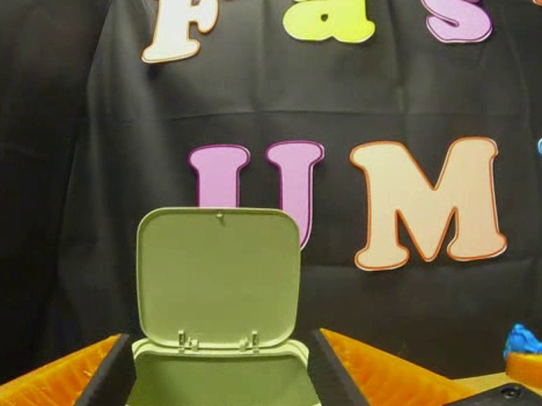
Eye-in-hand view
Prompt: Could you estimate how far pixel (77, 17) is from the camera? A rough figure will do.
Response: approx. 80 cm

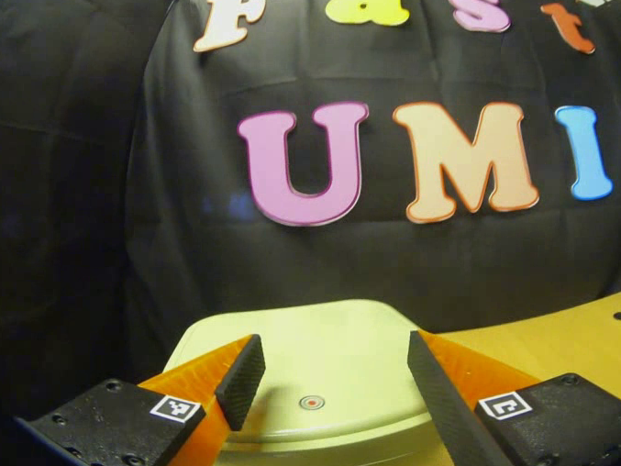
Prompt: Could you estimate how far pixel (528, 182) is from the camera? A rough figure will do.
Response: approx. 44 cm

